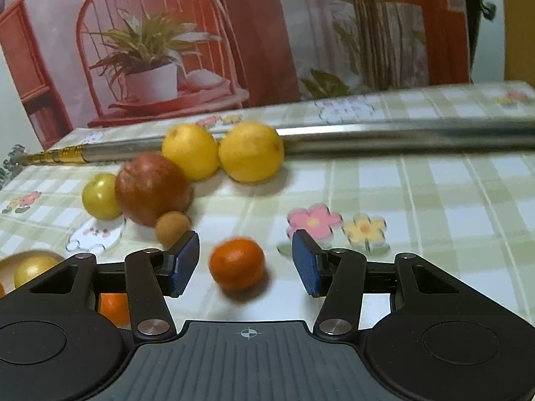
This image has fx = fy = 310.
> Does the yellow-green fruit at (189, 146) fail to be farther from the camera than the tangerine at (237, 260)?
no
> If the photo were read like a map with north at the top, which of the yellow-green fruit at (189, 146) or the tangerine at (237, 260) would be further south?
the tangerine
